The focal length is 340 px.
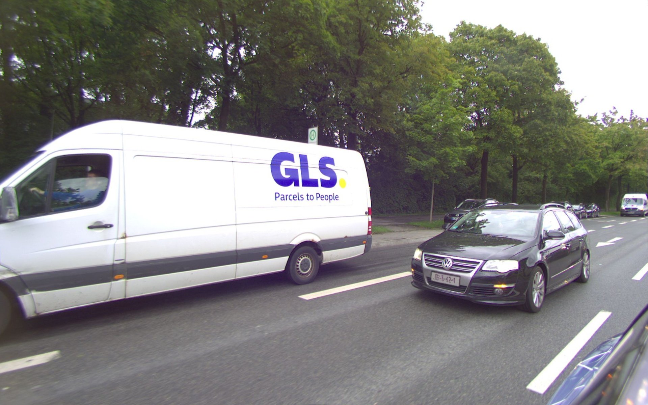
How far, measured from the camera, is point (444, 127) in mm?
20952

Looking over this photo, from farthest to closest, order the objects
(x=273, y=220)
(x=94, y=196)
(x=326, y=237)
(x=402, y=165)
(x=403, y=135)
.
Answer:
(x=402, y=165) → (x=403, y=135) → (x=326, y=237) → (x=273, y=220) → (x=94, y=196)

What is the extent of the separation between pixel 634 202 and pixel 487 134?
86.7 feet

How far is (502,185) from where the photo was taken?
3720 cm

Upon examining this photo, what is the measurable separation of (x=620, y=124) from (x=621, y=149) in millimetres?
3575

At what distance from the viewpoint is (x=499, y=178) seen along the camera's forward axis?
1433 inches

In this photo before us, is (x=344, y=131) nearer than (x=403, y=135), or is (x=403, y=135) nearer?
(x=344, y=131)

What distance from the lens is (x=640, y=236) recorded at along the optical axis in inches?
574

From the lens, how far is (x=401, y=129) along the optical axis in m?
21.3

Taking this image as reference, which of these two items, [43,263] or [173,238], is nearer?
[43,263]

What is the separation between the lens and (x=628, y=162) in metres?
41.7

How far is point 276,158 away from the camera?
5.87 m

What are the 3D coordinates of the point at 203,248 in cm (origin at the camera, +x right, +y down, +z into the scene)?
(-170, 70, 487)

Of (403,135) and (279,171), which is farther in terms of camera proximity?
(403,135)

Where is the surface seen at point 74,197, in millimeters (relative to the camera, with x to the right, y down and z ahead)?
(-2960, -12, 4039)

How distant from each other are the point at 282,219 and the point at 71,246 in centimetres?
296

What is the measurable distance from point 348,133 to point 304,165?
34.0 feet

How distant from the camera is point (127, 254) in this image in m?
4.26

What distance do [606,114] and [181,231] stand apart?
56120 mm

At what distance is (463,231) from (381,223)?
13506 millimetres

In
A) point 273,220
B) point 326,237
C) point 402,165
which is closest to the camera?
point 273,220

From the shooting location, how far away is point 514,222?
7.44m

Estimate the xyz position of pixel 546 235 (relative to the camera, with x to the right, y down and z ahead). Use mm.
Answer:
(3384, 521, 4997)
